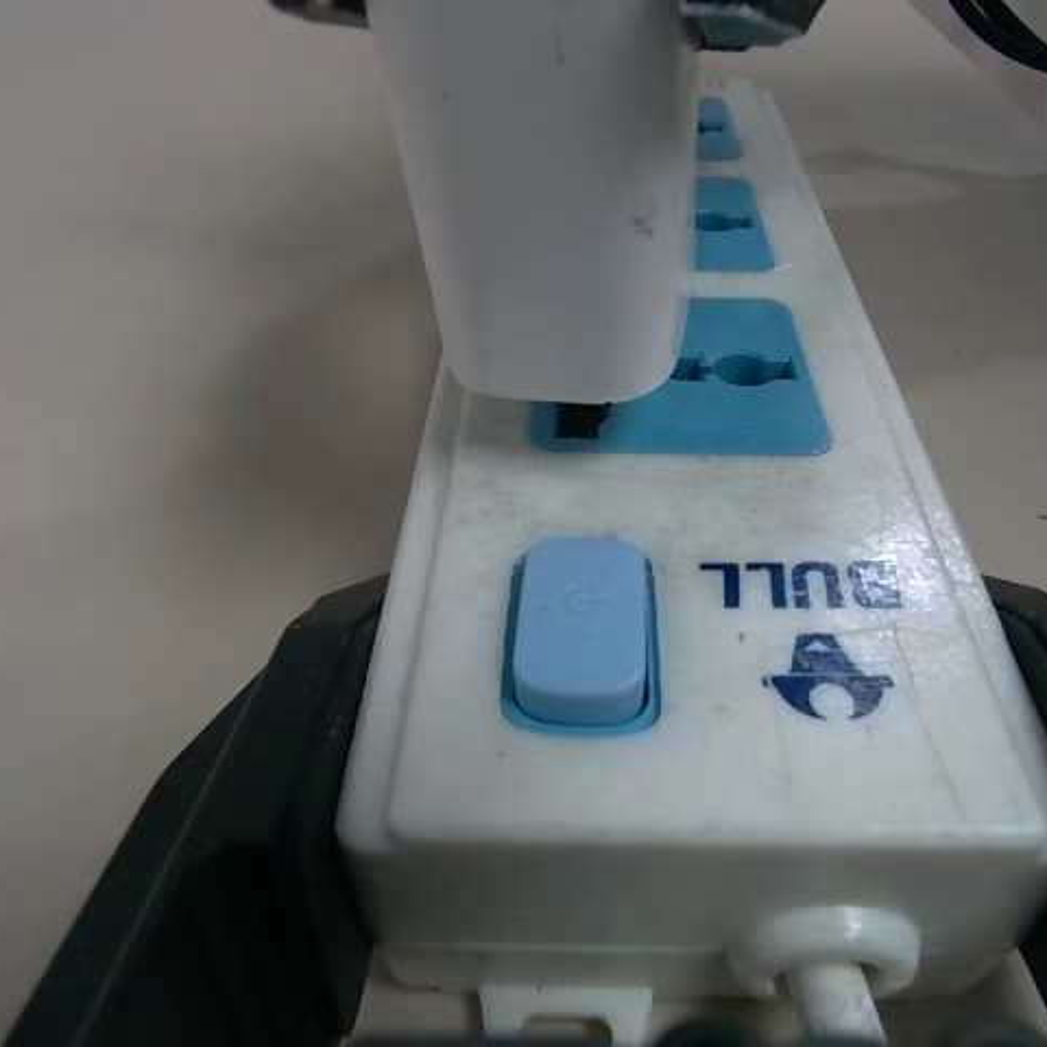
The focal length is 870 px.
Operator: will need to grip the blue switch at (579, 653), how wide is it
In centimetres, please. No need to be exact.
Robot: 1
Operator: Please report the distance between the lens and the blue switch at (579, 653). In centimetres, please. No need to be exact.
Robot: 7
